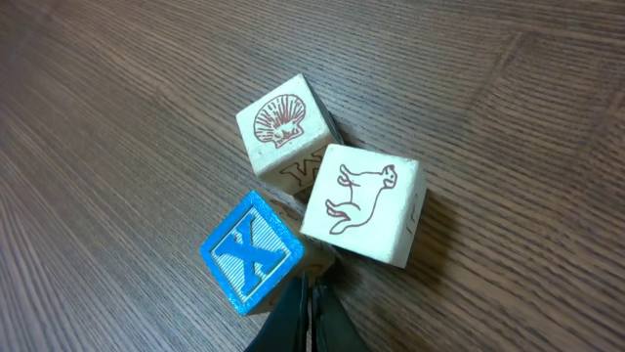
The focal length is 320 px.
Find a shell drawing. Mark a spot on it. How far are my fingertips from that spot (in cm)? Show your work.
Where the fingertips would meet: at (308, 291), depth ≈ 9.5 cm
Shell drawing: at (280, 115), depth ≈ 11.3 cm
Ahead = object depth - fingertip depth = 11.3 - 9.5 = 1.8 cm
Right of the fingertips ≈ -1.0 cm
Down from the fingertips ≈ -5.6 cm
Straight-line distance = √(ahead² + right² + down²) = √(1.8² + (-1.0)² + (-5.6)²) = 6.0 cm
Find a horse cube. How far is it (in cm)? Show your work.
Location: (365, 203)
Opposite edges: (352, 251), (379, 154)
Apparent span = √((379 - 352)² + (251 - 154)²) = 101 px
True span ≈ 2.9 cm
Distance from the camera = focal length × true span / apparent span = 320 × 2.9 / 101 = 9.2 cm
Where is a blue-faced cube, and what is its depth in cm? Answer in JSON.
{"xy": [257, 252], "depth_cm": 9.9}
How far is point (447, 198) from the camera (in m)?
0.112
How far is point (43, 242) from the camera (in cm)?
19.5
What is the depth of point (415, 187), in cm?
9.1
